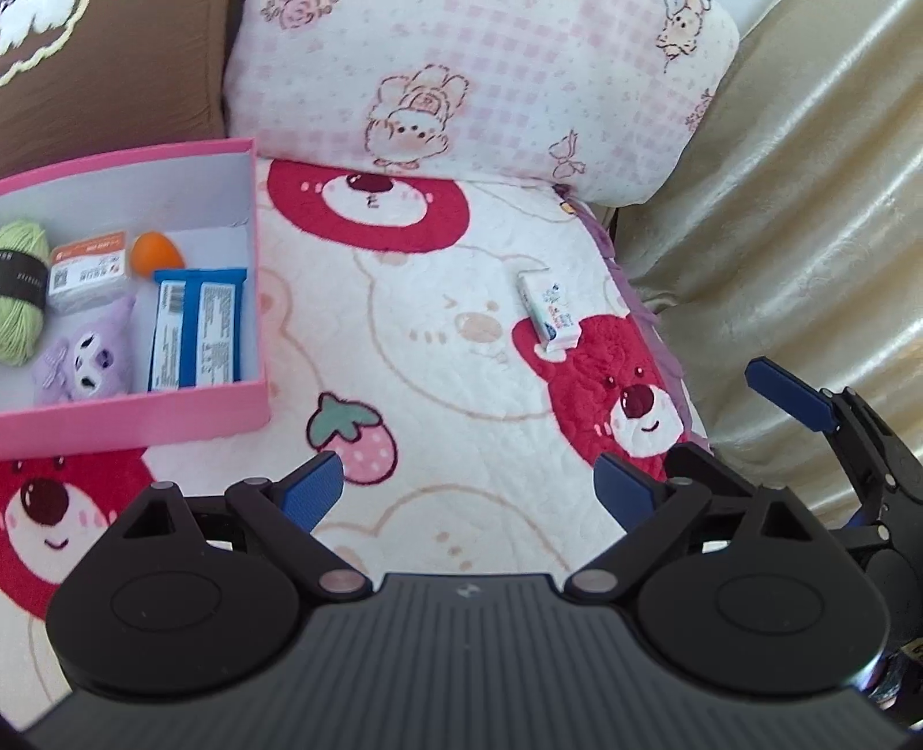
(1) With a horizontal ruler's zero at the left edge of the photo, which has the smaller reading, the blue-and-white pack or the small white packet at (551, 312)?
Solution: The blue-and-white pack
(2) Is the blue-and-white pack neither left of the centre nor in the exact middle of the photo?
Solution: No
